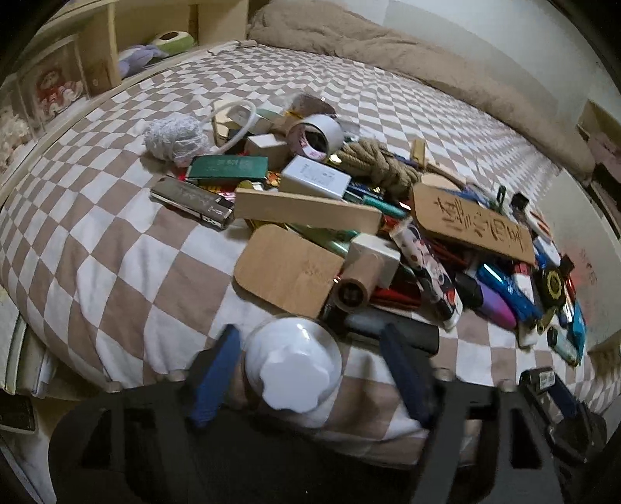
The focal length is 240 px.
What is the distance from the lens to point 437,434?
0.149ft

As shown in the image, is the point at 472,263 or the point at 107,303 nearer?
the point at 107,303

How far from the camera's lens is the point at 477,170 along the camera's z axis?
1.003 ft

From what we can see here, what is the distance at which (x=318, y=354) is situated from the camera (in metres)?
0.097

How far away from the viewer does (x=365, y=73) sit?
547mm

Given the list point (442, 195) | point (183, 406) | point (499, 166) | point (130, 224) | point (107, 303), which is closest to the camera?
point (183, 406)

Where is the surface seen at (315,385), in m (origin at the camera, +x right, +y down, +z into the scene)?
(0.003, 0.049, 0.091)

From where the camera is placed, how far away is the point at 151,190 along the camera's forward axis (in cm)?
15.5

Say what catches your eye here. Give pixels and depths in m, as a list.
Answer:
- white plastic knobbed lid (294, 378): 0.091 m

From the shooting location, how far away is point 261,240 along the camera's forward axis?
0.138 metres

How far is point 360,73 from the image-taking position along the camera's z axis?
0.531 m

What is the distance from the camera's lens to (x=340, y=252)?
16.1cm

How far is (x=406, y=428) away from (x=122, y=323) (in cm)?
18.3

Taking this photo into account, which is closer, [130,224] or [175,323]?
[175,323]

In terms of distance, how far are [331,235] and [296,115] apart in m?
0.133

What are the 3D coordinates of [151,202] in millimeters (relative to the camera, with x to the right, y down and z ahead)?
(-124, -50, 155)

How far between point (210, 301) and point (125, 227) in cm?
9.4

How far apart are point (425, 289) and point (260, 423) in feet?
0.424
